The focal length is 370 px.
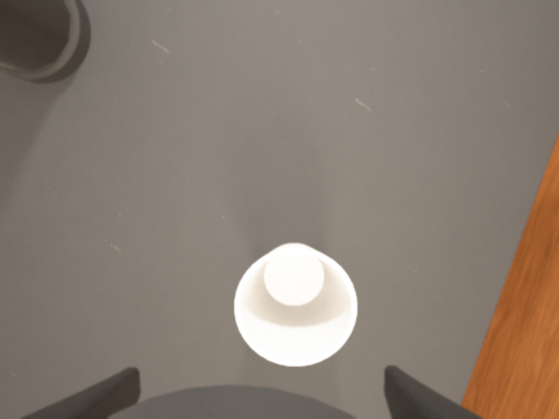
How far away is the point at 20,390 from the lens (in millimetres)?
357

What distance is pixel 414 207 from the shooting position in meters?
0.329

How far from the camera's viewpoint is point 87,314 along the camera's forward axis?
13.67 inches

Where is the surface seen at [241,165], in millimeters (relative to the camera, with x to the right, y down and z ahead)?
(-33, -39, 328)

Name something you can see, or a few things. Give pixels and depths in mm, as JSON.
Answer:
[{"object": "cup", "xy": [295, 306], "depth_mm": 335}]

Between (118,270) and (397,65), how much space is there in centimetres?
31.2

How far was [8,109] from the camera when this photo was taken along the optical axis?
1.077 feet

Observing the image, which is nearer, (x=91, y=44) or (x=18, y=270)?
(x=91, y=44)

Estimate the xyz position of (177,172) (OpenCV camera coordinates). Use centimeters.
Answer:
(-9.1, -3.3, 33.1)

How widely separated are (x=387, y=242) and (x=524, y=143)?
5.83 inches

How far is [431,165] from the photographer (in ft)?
1.064

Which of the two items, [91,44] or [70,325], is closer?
[91,44]

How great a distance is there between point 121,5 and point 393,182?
28.1 centimetres

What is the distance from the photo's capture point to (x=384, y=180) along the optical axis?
1.072ft

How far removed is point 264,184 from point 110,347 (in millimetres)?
214

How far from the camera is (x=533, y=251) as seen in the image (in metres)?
0.758

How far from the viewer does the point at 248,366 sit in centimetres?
34.9
